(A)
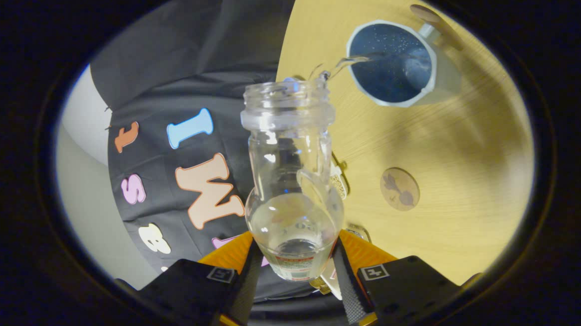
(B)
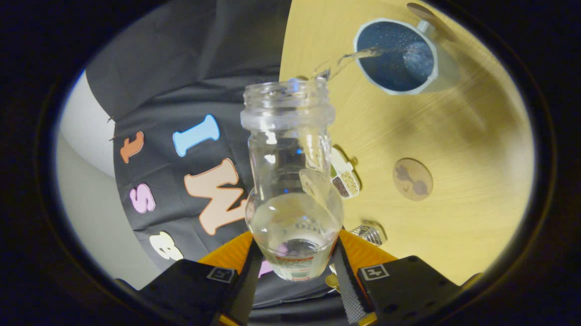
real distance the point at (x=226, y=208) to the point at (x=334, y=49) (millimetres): 789
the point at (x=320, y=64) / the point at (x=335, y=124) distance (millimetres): 191
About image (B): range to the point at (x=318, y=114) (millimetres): 66
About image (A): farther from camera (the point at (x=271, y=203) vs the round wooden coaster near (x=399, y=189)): round wooden coaster near (x=399, y=189)
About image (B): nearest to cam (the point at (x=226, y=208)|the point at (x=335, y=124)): point at (x=335, y=124)
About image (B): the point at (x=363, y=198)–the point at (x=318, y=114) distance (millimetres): 401
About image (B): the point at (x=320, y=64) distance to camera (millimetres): 344
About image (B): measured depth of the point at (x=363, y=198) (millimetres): 397
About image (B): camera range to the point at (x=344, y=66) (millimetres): 273
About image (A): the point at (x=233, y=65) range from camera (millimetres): 802
